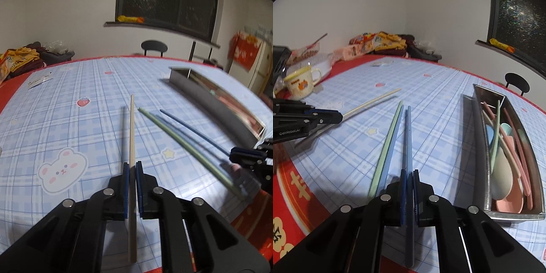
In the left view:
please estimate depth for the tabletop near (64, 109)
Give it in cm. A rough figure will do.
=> about 21 cm
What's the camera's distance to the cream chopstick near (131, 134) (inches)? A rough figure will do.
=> about 6 in
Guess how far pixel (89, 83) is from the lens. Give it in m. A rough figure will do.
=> about 0.28 m
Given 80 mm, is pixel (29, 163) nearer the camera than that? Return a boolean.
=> false
